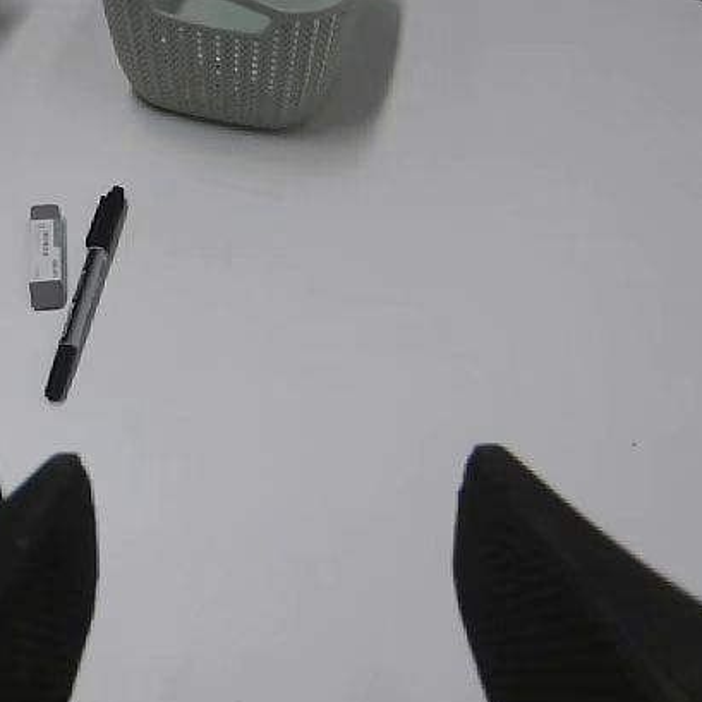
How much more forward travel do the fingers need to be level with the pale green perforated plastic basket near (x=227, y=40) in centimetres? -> 38.4
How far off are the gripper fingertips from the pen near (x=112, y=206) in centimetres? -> 36.1
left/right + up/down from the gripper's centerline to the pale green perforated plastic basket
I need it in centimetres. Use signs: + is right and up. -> [-2.2, 3.1]
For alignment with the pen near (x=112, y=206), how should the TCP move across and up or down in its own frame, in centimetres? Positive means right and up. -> [-8.5, -5.0]
